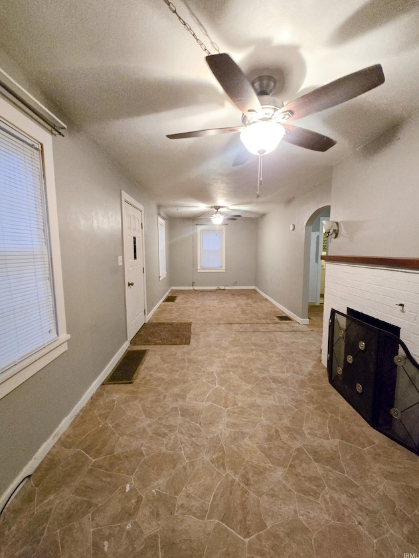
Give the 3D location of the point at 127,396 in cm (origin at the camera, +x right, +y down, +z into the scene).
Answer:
(-81, 116, 204)

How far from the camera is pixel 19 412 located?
126 centimetres

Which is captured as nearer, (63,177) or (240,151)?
(63,177)

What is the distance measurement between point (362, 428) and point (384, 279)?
1.25 m

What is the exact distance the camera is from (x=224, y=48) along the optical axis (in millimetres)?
1145

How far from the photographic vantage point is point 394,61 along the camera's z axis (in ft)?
3.93

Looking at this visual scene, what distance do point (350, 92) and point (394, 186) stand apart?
1186 mm

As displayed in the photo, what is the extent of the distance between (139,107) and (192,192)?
235 centimetres

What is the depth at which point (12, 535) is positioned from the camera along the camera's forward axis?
1.04m

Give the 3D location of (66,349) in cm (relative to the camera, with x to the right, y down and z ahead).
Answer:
(-115, 57, 166)

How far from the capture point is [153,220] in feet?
14.9

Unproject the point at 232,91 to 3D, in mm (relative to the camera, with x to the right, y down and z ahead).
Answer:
(122, -977, 1056)

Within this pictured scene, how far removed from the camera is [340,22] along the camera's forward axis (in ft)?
3.25

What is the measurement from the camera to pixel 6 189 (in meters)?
1.16

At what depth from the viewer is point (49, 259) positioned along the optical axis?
148 cm

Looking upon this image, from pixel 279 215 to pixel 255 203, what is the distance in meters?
0.69

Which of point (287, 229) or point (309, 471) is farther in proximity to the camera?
point (287, 229)

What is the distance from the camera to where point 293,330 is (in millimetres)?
3617

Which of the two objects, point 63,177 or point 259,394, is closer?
point 63,177

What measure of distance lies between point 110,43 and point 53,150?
2.66 feet

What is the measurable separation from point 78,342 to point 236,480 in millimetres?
1596

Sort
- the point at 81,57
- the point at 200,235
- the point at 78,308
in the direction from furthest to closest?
the point at 200,235 → the point at 78,308 → the point at 81,57

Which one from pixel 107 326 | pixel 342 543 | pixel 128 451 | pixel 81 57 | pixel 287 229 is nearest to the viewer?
pixel 342 543
